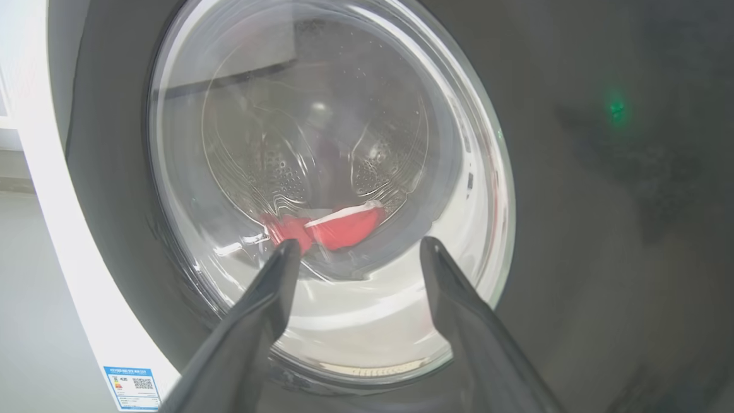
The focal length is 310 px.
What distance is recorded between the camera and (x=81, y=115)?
0.758ft

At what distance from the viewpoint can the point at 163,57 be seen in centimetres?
23.9

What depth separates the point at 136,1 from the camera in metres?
0.216

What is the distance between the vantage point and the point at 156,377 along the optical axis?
1.428 feet

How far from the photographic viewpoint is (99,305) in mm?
366

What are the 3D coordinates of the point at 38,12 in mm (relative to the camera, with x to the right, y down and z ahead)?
(-274, -161, 226)

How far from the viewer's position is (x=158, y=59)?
24.1 centimetres

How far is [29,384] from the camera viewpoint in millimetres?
539

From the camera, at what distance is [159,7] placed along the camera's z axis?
0.729 ft

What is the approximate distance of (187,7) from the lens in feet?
0.731
